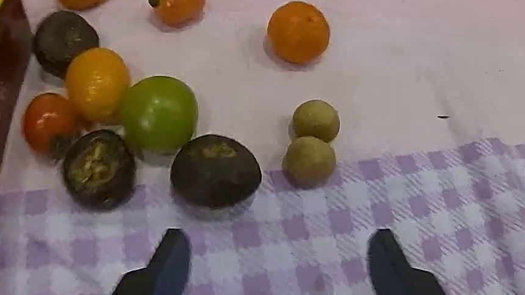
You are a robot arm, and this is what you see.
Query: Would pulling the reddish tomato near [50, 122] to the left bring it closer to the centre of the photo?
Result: no
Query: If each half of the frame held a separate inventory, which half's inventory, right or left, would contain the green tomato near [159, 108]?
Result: left
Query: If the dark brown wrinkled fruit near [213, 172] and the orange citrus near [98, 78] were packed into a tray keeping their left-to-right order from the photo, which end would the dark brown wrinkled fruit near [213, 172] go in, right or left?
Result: right
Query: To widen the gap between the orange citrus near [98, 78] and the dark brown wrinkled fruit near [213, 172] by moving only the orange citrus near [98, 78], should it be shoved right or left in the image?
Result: left
